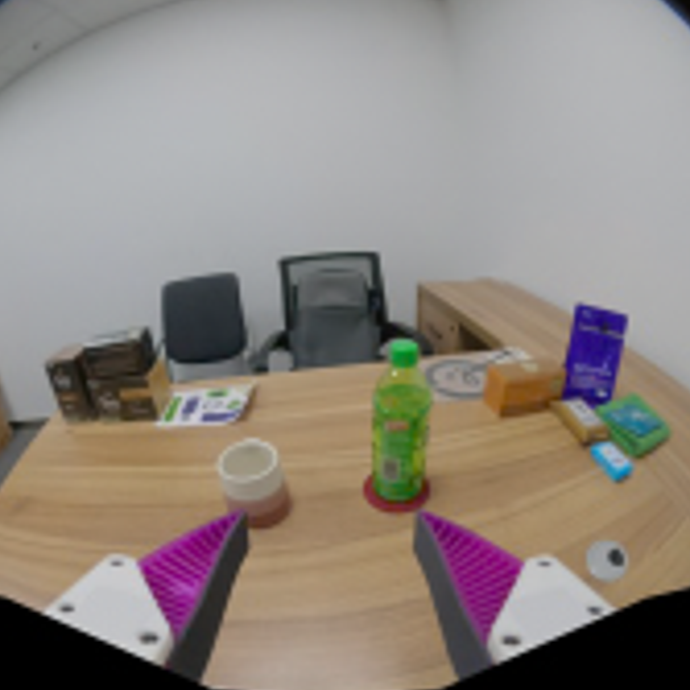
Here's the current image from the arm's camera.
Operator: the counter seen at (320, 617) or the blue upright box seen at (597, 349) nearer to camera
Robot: the counter
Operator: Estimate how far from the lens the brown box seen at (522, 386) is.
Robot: 0.560 meters
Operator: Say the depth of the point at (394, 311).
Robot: 1.977 meters
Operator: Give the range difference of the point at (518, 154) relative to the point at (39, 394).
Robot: -0.489 meters
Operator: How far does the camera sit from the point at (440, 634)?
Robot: 0.245 meters
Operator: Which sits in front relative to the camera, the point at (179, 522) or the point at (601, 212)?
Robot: the point at (179, 522)
